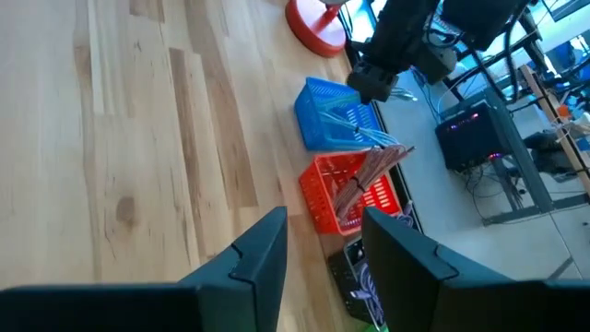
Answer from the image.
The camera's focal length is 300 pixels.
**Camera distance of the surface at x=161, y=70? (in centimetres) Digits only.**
38

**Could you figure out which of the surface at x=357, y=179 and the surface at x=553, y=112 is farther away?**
surface at x=553, y=112

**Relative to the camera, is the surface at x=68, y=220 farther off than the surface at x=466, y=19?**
No

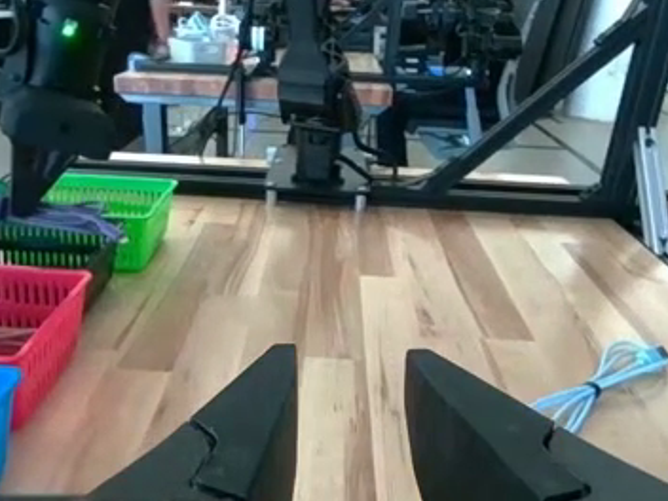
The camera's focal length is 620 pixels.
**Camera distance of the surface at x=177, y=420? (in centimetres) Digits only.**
36

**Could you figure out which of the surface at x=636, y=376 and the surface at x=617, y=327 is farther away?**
surface at x=617, y=327

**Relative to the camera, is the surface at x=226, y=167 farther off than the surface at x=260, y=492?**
Yes

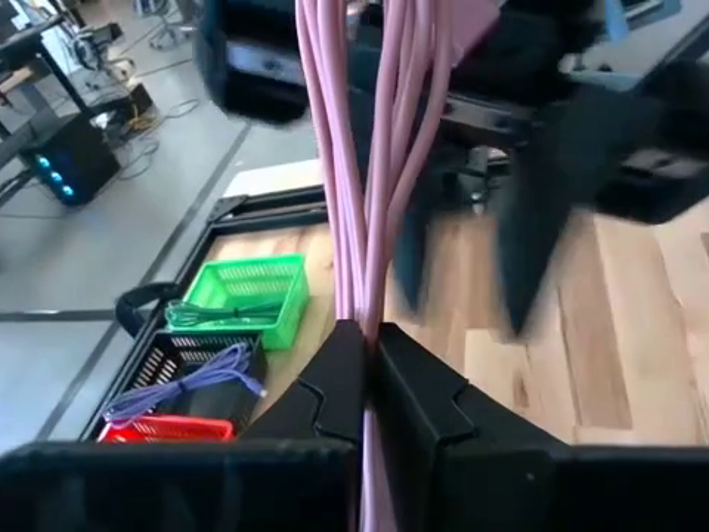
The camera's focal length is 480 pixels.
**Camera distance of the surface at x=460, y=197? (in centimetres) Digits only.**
68

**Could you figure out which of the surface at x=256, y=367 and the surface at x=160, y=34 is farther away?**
surface at x=160, y=34

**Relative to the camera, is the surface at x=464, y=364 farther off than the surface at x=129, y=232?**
No

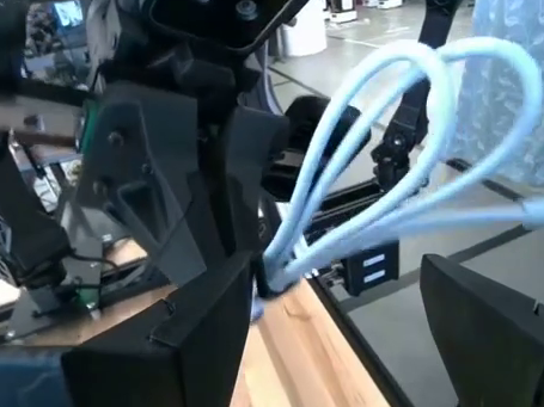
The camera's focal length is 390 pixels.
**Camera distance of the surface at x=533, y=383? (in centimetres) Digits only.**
6

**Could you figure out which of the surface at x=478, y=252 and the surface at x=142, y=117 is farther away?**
surface at x=478, y=252

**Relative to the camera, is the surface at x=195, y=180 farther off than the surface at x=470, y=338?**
Yes

